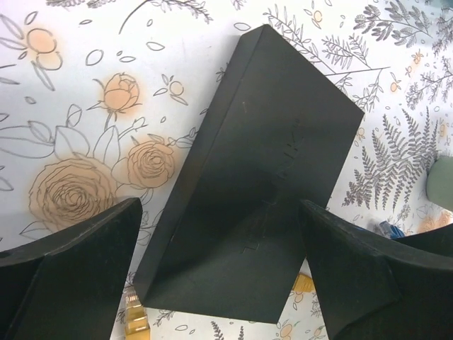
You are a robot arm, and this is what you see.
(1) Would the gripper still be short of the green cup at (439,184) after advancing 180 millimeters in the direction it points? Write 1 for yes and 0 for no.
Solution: 0
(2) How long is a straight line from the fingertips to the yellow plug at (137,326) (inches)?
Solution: 3.2 inches
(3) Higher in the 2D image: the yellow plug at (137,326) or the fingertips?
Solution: the fingertips
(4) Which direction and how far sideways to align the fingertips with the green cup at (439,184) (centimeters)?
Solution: right by 23.1 centimeters
